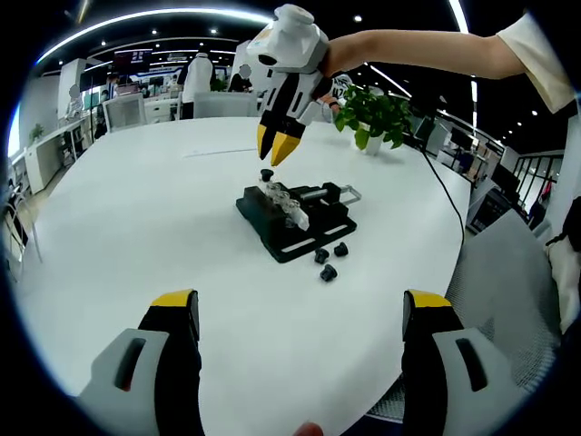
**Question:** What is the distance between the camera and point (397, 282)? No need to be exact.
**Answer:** 0.22 metres.

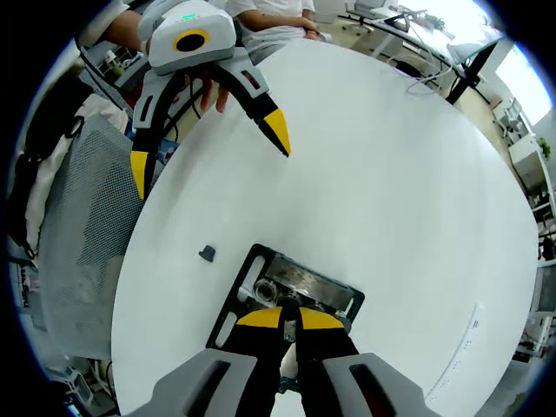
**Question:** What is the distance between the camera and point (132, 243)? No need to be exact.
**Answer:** 0.21 metres.

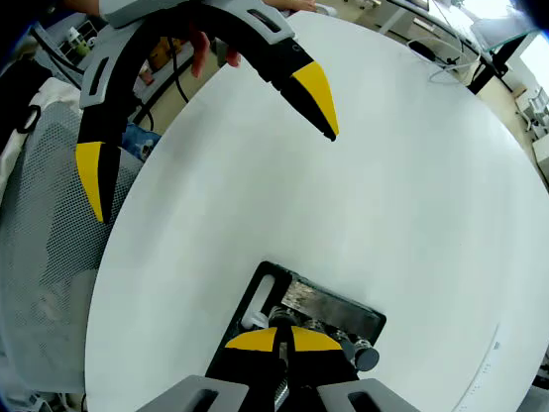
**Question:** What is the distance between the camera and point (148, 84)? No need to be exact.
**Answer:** 1.05 metres.

